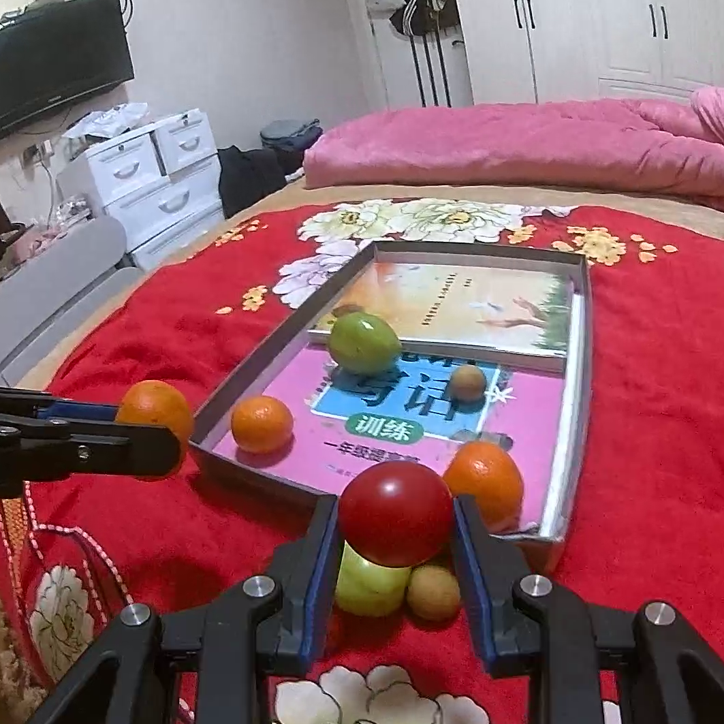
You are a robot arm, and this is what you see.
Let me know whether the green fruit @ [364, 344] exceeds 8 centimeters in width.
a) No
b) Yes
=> a)
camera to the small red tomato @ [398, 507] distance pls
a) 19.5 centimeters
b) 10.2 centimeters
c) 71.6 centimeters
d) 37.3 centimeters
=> b)
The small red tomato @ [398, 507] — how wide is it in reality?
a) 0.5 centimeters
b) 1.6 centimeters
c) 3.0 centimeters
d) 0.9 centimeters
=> c)
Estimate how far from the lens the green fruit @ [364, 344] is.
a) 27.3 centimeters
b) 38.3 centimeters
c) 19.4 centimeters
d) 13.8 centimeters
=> a)
